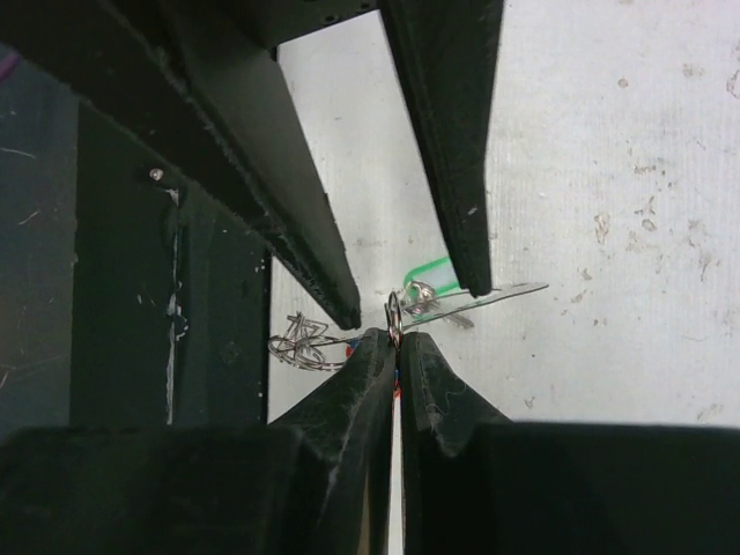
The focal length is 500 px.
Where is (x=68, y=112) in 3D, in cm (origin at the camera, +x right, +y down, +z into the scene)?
(-21.0, -11.6, 36.5)

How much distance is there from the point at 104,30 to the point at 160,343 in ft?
1.033

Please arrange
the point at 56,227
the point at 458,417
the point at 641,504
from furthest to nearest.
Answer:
the point at 56,227 > the point at 458,417 > the point at 641,504

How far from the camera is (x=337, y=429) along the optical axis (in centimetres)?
7.7

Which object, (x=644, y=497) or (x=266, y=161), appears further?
(x=266, y=161)

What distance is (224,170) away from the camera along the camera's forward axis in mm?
93

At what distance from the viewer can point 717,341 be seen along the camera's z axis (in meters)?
0.326

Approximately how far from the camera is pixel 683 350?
328 mm

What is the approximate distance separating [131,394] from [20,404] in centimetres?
7.9

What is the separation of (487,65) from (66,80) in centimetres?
6.6

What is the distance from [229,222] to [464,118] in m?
0.290

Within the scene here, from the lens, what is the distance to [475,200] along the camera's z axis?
0.102 metres

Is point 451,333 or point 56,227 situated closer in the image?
point 451,333

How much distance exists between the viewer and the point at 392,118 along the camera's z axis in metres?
0.347

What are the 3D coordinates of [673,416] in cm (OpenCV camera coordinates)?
(20.8, 9.6, 32.8)

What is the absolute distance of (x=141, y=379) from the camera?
0.359m

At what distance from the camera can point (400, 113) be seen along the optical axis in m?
0.346
